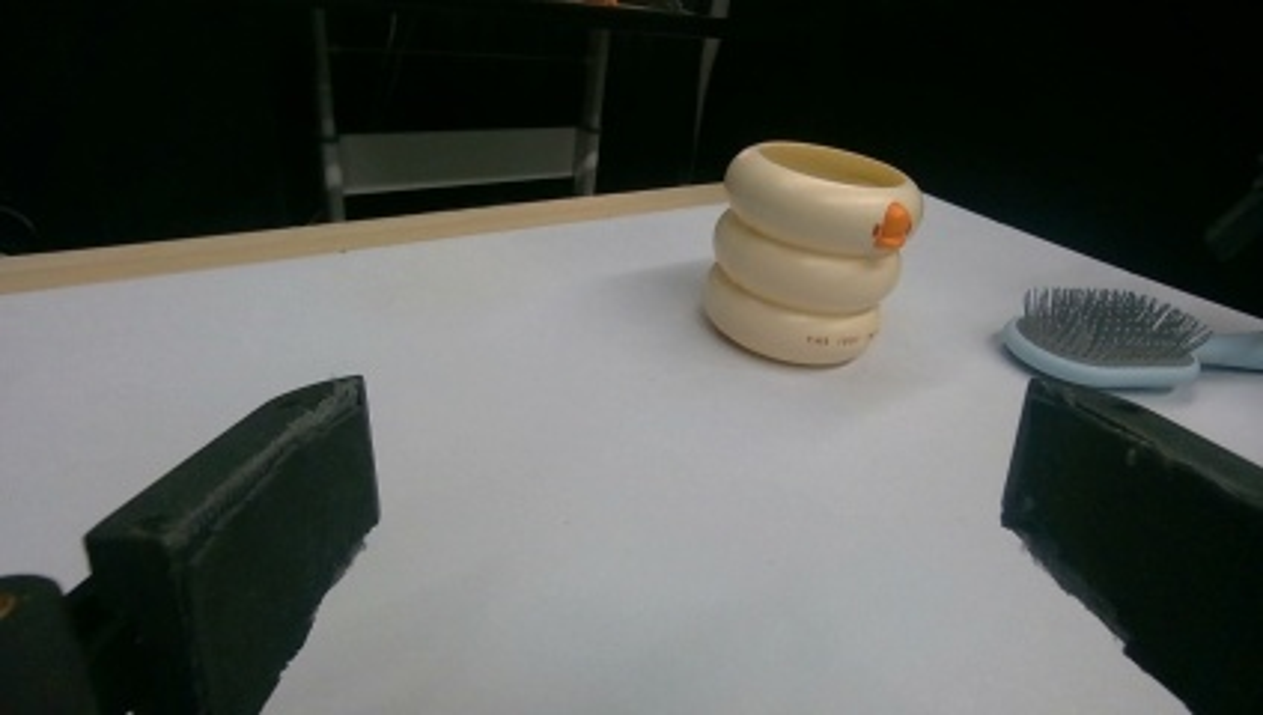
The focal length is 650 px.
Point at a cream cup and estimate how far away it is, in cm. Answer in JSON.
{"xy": [823, 198], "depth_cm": 30.3}
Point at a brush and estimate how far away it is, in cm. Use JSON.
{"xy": [1106, 338], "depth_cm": 38.5}
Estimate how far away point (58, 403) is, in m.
0.25
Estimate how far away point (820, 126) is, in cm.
151.3
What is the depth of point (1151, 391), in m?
0.39
